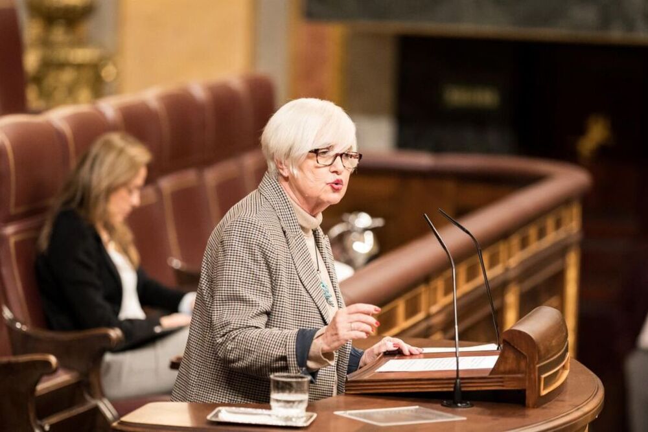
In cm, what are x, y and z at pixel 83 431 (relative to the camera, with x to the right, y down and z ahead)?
(-77, 69, 772)

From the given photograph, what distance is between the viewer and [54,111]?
9.20 meters

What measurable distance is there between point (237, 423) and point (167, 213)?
668 cm

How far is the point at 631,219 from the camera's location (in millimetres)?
17875

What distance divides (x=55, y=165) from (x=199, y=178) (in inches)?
124

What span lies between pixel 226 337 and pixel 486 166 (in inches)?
385

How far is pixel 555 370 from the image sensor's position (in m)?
4.54

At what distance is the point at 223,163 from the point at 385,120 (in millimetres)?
4900

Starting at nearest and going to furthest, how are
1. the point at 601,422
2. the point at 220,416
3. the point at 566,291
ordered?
the point at 220,416
the point at 566,291
the point at 601,422

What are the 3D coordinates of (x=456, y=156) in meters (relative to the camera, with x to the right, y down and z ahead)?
(0.79, -0.36, 14.46)

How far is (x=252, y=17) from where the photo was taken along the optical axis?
1667 centimetres

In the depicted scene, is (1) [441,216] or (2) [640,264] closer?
(1) [441,216]

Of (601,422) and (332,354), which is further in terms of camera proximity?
(601,422)

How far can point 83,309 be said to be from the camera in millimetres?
7937

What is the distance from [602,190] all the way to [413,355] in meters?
13.2

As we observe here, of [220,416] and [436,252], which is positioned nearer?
[220,416]

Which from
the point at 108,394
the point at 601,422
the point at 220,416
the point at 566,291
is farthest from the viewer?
the point at 601,422

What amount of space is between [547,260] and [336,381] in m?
7.29

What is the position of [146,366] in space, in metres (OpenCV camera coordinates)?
(-0.58, 0.49, 7.89)

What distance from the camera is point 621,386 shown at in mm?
17031

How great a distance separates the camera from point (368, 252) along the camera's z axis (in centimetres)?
1117

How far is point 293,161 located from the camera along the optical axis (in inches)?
182

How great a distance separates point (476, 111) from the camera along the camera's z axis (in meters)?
17.2
